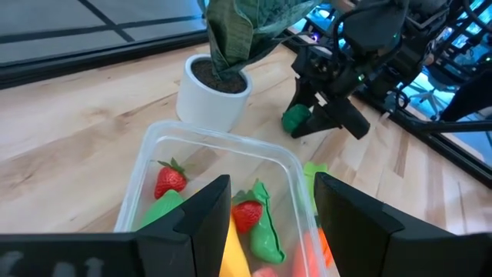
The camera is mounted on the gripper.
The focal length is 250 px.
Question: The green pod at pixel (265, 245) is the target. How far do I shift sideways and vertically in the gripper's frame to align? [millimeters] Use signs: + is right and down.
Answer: 6, 126

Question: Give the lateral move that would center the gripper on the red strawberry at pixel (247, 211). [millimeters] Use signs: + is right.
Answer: -12

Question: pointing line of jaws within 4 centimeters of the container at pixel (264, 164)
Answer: nope

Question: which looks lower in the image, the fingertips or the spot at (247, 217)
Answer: the spot at (247, 217)

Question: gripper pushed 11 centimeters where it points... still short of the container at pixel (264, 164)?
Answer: yep

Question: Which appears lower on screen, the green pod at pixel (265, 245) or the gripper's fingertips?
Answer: the green pod at pixel (265, 245)

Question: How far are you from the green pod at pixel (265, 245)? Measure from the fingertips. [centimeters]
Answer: 16.0

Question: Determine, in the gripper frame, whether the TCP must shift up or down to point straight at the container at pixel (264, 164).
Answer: down

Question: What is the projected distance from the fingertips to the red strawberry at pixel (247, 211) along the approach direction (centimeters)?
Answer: 11.7

